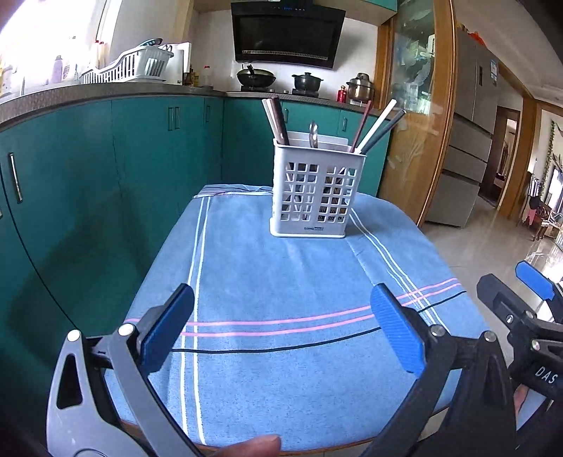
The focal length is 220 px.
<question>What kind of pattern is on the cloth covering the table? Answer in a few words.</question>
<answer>Stripes</answer>
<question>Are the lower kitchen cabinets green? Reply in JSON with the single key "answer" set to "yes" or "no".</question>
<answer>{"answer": "yes"}</answer>
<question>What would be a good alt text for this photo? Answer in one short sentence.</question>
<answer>A robot gripper faces a table with a white utensil basket in a kitchen.</answer>
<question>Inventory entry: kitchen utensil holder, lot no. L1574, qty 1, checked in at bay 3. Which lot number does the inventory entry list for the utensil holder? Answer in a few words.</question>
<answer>L1574</answer>
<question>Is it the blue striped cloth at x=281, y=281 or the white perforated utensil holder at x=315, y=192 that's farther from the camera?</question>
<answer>The white perforated utensil holder</answer>
